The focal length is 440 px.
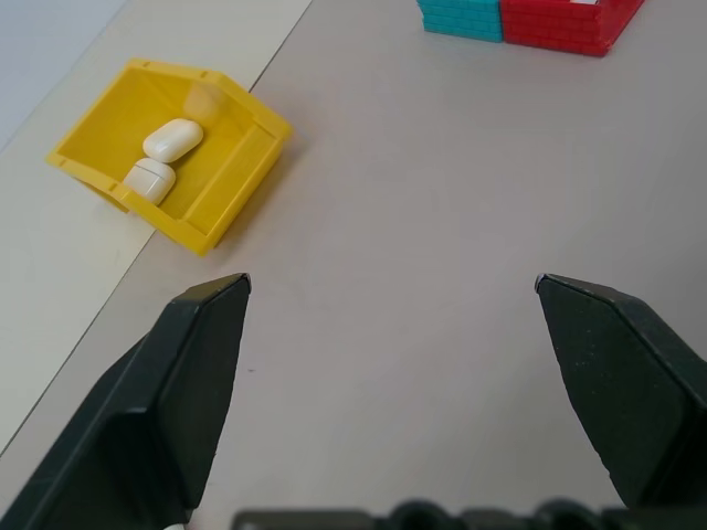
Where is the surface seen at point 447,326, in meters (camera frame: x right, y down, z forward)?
(0.049, 0.030, 0.226)

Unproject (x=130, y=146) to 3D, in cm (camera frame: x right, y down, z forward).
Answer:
(-19.3, -10.7, 37.9)

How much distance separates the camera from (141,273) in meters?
0.353

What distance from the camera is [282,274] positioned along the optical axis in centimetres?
29.2

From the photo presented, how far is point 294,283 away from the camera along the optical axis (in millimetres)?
284

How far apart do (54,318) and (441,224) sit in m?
0.337

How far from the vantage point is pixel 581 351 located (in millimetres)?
84

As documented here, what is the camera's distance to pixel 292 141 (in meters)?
0.350

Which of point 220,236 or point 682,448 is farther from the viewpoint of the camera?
point 220,236

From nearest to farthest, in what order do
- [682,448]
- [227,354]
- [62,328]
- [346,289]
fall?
[682,448], [227,354], [346,289], [62,328]

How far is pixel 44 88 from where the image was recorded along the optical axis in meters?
0.585

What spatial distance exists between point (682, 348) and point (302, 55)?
16.09 inches

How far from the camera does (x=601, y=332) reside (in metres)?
0.078

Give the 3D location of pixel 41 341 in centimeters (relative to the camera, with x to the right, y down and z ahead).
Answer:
(-26.4, 6.2, 36.8)

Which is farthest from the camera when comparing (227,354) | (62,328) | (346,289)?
(62,328)

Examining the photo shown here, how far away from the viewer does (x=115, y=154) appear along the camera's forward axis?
0.373 meters

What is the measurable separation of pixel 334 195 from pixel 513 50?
160 mm

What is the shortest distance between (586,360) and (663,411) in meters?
0.020

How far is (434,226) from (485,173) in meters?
0.045

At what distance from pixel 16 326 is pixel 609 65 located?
511mm

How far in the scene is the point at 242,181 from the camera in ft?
0.986

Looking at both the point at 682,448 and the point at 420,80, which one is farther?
the point at 420,80

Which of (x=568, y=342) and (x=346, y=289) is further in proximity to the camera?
(x=346, y=289)
